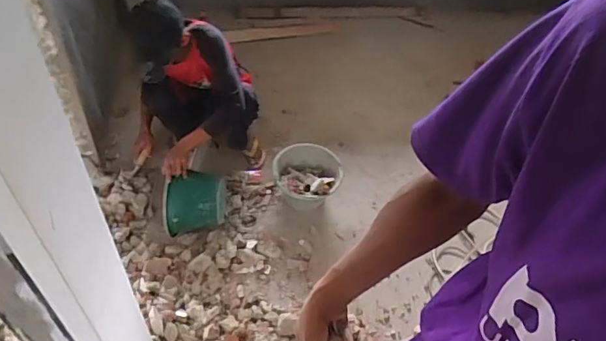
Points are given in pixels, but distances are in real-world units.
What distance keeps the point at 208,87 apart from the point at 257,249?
653 mm

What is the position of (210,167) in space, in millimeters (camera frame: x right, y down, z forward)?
(-400, -11, 2096)

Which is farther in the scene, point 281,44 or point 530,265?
point 281,44

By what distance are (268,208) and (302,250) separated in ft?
0.742

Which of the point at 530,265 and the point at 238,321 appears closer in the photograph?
the point at 530,265

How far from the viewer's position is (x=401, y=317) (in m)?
1.664

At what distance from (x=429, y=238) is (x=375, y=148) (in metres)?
1.544

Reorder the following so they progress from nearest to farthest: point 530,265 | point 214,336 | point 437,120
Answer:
1. point 530,265
2. point 437,120
3. point 214,336

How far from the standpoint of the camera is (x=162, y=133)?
1.893 meters

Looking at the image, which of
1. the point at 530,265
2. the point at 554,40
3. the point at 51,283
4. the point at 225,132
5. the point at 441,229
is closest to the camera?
the point at 554,40

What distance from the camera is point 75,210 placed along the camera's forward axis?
2.969 ft

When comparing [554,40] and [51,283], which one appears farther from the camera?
[51,283]

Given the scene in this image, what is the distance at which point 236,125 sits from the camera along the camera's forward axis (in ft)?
6.354

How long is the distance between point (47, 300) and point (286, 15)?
2289mm

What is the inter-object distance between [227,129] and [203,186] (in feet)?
1.075

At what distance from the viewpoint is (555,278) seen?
280 millimetres

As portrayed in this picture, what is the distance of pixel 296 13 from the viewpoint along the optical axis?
8.875ft

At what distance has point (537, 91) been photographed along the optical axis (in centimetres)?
27.1

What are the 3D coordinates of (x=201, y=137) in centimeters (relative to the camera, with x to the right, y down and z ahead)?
(-36.3, -11.7, 173.1)

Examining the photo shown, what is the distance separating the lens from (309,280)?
1709mm

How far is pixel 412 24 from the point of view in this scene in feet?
8.759

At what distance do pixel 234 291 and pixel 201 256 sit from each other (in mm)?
171

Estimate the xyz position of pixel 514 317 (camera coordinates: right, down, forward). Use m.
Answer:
(0.142, 0.099, 0.322)
